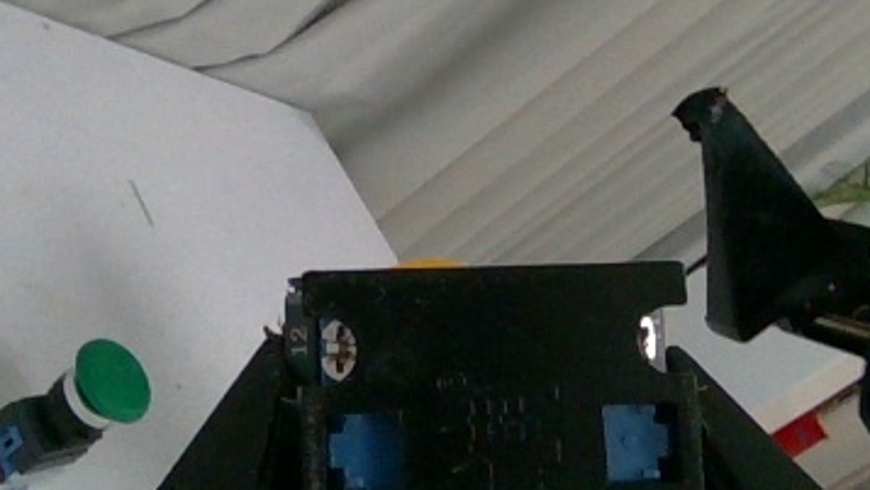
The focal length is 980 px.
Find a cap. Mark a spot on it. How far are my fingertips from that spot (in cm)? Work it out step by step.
Where the fingertips would meet: pixel (463, 340), depth ≈ 10.2 cm
Cap: pixel (113, 379), depth ≈ 40.6 cm
Forward = object depth − fingertip depth = 40.6 − 10.2 = 30.4 cm
Right of the fingertips ≈ -12.0 cm
Down from the fingertips ≈ 8.1 cm
Distance = √(forward² + right² + down²) = √(30.4² + (-12.0)² + 8.1²) = 33.7 cm
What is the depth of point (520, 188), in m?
1.303
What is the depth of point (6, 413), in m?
0.408
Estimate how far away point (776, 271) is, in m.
0.269
